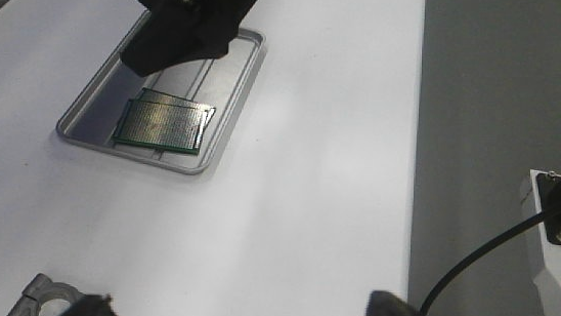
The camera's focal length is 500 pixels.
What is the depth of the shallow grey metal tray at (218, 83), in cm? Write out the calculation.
Real size ≈ 15.2 cm
Edges: (98, 70), (241, 108)
Size in pixels = √((241 − 98)² + (108 − 70)²) = 148 px
Depth = focal length × real size ÷ size in pixels = 500 × 15.2 ÷ 148 = 51.4 cm
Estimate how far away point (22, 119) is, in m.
0.477
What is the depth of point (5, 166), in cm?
43.9
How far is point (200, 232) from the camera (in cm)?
40.9
